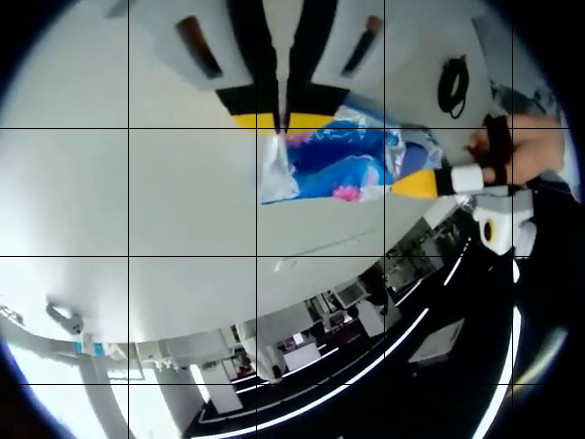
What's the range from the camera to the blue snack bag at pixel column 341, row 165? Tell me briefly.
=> Somewhere near 162 mm.
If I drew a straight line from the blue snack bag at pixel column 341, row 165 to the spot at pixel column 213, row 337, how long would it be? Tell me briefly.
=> About 1353 mm, straight-line.
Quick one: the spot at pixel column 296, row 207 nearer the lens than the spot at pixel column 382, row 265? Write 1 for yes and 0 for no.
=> 1
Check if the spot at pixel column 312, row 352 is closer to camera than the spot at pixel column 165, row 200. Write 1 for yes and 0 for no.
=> 0
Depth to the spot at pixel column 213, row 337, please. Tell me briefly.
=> Maybe 1057 mm.
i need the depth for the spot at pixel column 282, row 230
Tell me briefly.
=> About 276 mm from the camera.
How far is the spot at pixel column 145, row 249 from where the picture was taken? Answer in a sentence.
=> The spot at pixel column 145, row 249 sits about 180 mm away.
